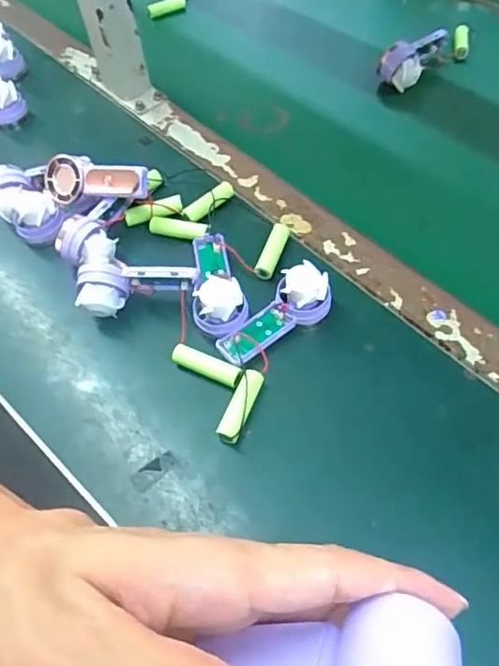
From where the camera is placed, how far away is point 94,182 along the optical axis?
1.516 ft

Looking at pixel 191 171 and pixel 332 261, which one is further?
pixel 191 171

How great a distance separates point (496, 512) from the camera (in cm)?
32.0

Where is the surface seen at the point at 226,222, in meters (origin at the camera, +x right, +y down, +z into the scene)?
(-0.020, -0.095, 0.474)

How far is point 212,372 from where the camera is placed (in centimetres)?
38.1

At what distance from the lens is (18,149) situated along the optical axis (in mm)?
603

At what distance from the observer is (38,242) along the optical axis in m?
0.48

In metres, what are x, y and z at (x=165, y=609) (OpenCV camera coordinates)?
(-0.026, 0.085, 0.170)

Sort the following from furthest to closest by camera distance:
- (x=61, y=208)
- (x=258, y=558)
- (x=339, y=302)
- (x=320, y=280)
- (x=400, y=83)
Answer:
(x=400, y=83) → (x=61, y=208) → (x=339, y=302) → (x=320, y=280) → (x=258, y=558)

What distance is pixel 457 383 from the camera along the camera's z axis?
369 mm

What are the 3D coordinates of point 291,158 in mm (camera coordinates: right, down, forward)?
(50, -207, 652)

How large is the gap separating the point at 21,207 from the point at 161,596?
404 mm

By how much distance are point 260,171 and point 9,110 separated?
0.29m

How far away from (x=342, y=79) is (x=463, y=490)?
0.48m

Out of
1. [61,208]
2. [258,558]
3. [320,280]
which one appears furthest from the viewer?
[61,208]

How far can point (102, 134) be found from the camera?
1.923ft

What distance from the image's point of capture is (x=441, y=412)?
1.172 feet

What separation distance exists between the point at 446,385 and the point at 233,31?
0.56m

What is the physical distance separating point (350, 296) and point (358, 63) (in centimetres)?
33.7

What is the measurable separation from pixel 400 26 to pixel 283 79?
0.21 metres

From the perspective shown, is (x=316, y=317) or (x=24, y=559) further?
(x=316, y=317)

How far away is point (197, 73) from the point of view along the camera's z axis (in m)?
0.70

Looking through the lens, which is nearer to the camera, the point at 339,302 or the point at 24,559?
the point at 24,559
